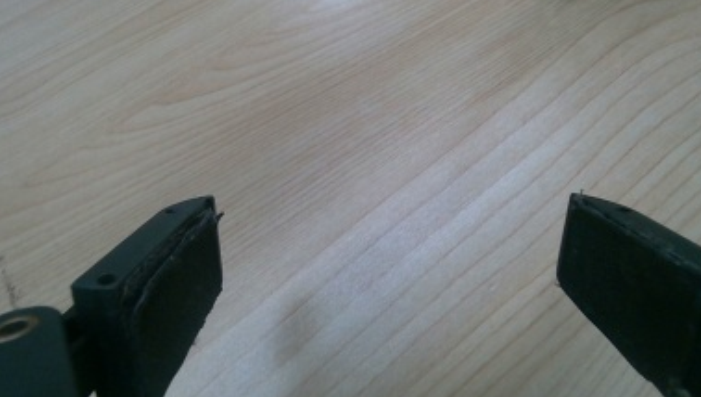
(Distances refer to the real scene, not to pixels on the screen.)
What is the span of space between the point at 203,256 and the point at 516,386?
0.10 meters

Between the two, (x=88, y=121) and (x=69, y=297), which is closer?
(x=69, y=297)

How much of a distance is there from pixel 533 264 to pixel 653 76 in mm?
103

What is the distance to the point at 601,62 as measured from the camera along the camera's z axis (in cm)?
17.5

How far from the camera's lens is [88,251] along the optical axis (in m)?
0.15

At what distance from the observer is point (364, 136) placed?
167mm

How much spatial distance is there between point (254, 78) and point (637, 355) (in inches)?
6.60

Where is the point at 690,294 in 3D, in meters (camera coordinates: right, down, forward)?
(0.055, 0.015, 0.065)

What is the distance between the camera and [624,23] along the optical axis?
18.3 centimetres

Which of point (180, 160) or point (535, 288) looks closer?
point (535, 288)

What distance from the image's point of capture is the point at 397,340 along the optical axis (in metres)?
0.14

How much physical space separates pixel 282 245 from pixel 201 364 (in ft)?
0.16

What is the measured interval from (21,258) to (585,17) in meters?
0.26

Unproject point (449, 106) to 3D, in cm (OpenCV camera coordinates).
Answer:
(4.2, -3.9, 17.1)

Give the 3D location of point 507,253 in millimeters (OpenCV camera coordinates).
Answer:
(56, 19, 144)

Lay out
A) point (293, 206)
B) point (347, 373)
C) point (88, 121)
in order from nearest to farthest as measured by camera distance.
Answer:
point (347, 373)
point (293, 206)
point (88, 121)

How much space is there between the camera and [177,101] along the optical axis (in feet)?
0.59

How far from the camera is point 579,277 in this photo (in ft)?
0.30

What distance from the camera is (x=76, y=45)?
199 mm

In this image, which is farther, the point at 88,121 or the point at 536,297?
the point at 88,121

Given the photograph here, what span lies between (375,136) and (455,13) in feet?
0.26

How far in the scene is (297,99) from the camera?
177 mm

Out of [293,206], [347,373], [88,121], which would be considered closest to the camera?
[347,373]
